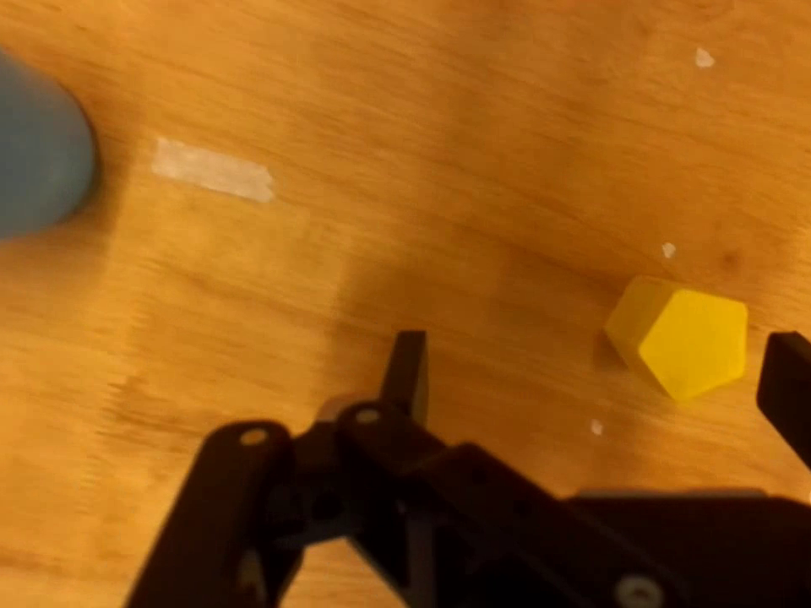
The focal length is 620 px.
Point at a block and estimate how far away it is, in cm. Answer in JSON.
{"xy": [692, 343], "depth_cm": 21.5}
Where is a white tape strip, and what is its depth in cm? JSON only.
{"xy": [214, 169], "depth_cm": 23.7}
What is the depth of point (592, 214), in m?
0.255
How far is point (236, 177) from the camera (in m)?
0.238
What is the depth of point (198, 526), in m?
0.086
